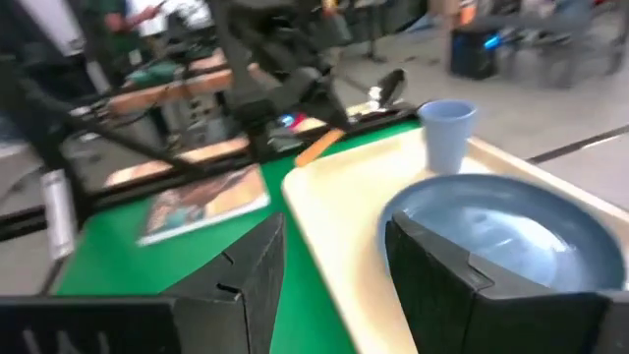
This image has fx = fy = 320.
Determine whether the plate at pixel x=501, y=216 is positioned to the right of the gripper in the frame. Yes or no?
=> yes
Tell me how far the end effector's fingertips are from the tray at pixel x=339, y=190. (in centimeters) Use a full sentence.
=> Right now, the tray at pixel x=339, y=190 is 43.6 centimeters from the gripper tips.
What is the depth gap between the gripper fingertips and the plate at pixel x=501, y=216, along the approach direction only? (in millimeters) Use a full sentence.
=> Ignoring sideways offset, the plate at pixel x=501, y=216 is ahead of the fingertips along the gripper's pointing direction by 281 millimeters.
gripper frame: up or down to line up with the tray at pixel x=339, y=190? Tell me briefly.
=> Move down.
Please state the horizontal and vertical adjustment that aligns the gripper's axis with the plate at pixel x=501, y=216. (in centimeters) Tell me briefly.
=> It's 24.1 centimeters right and 14.7 centimeters down.
